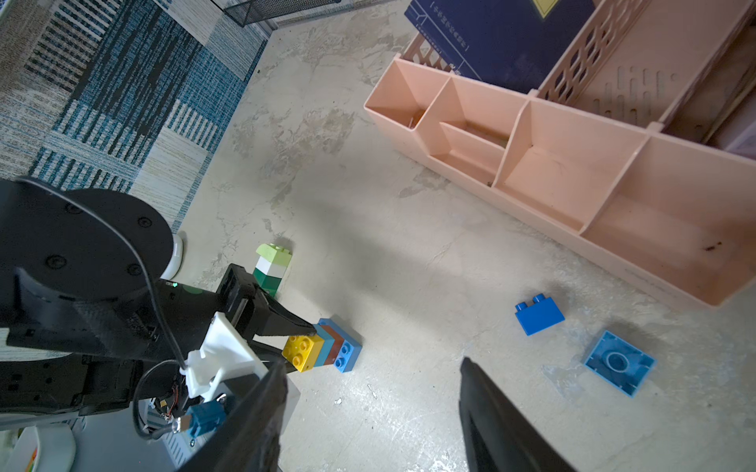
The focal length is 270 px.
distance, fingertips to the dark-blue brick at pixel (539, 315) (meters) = 0.19
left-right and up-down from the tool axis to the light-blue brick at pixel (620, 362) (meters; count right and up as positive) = (+0.19, -0.08)
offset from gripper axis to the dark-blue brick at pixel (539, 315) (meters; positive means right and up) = (+0.14, -0.07)
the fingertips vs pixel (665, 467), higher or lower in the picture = higher
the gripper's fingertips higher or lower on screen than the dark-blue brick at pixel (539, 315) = lower
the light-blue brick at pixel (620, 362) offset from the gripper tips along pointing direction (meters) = 0.08
